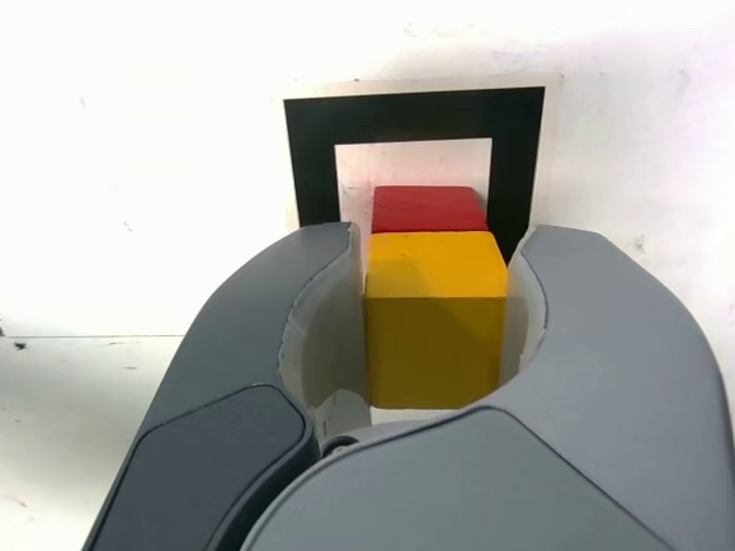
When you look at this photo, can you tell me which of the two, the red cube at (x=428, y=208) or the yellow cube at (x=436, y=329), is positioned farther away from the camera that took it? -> That would be the red cube.
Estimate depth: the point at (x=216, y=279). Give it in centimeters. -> Estimated at 22.9 centimeters.
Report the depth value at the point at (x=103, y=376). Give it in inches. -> The camera is 10.3 inches from the point at (x=103, y=376).
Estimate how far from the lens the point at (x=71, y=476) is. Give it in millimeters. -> Roughly 306 millimeters.
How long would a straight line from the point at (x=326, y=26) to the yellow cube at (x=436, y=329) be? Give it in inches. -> Just about 4.6 inches.
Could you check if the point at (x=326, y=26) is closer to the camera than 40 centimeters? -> Yes.
